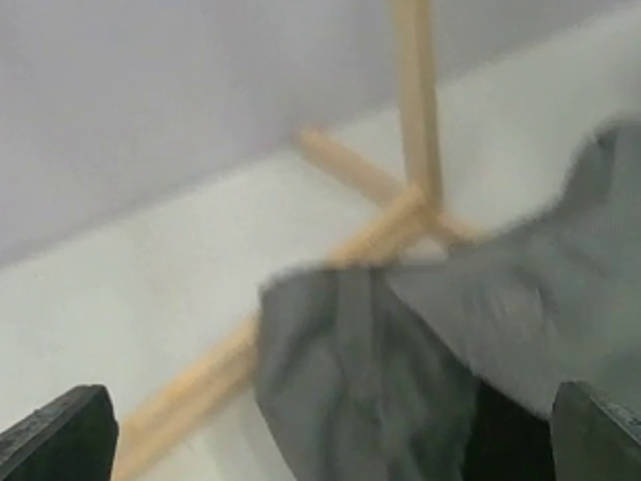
Say the depth of the surface at (42, 274). -> 68.5 cm
Tell me the distance between the camera and the surface at (23, 278). -> 68.4 cm
camera to the surface at (33, 13) distance pls -> 58.4 cm
For this photo, is the surface at (220, 449) or the surface at (387, 136) closer to the camera? -> the surface at (220, 449)
depth of the surface at (411, 247) -> 64.5 cm
distance from camera to the surface at (366, 23)? -> 70.2 cm
how far the surface at (387, 136) from the surface at (42, 274) -> 29.5 cm
